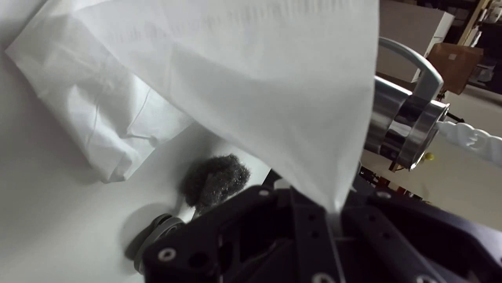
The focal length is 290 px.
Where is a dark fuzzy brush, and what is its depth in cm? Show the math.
Location: (218, 179)
Opposite edges: (185, 200), (240, 164)
Size in pixels = sqrt((240 - 185)**2 + (200 - 164)**2) = 66 px
True size ~ 9.4 cm
Depth = focal length * true size / size in pixels = 290 * 9.4 / 66 = 41.3 cm
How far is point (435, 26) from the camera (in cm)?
210.7
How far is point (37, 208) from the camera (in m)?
0.261
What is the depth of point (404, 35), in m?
2.252
